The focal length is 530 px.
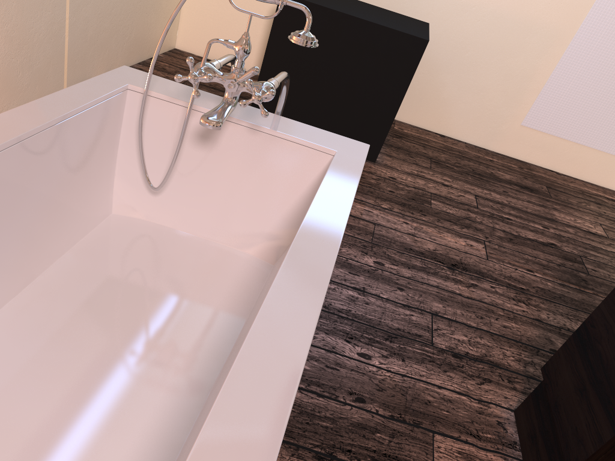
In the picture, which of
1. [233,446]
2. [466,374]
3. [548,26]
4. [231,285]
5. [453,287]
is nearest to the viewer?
[233,446]

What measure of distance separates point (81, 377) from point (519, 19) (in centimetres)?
386

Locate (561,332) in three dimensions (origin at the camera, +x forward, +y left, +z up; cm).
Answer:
(233, -111, -35)

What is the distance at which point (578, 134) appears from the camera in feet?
13.6

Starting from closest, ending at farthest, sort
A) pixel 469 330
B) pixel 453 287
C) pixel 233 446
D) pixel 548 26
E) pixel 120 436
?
pixel 233 446 < pixel 120 436 < pixel 469 330 < pixel 453 287 < pixel 548 26

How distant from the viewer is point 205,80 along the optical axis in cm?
124

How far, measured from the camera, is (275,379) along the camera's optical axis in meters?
0.74

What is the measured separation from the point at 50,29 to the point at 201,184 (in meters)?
1.75

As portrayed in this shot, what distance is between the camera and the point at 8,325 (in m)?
1.17

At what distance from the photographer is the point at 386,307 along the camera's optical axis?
6.98 feet

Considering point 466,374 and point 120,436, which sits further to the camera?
point 466,374

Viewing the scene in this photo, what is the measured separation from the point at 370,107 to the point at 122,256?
2157 mm

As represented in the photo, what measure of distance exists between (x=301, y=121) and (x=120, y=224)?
198 cm

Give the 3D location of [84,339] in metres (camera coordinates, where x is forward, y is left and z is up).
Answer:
(1.19, 0.50, -0.20)

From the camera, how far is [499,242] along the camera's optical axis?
2914mm

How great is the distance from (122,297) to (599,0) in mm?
3853

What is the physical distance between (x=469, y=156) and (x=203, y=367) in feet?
10.9

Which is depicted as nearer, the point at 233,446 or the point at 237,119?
the point at 233,446

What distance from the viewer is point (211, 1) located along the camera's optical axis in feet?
13.6

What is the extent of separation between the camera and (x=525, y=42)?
387cm

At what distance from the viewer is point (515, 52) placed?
392cm

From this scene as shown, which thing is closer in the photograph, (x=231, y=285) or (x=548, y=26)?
(x=231, y=285)

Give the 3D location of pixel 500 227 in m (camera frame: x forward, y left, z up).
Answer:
(3.09, -1.12, 0.14)
